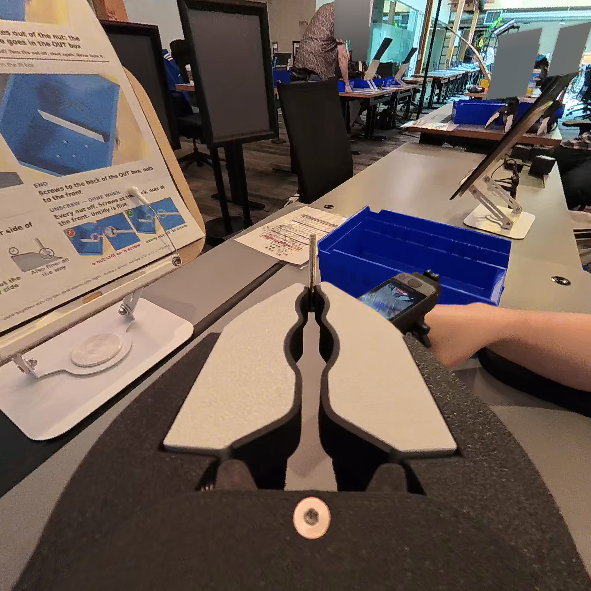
How much distance separates the camera from the spot at <581, 520> (inches)?
Answer: 10.6 inches
Which one is more in the foreground, the printed sheet at <294, 231> or the white stand at <70, 366>?
Answer: The white stand
Which is at a greater distance from the camera, the long thin screw at <311, 260> or the blue bin at <415, 253>?
Answer: The blue bin
Distance of the spot at <353, 407> from the lens (inches)?
Answer: 2.8 inches
Work out how much farther the spot at <89, 134> lies from the camera than the spot at <419, 450> does. Use inches.
Answer: 10.7 inches
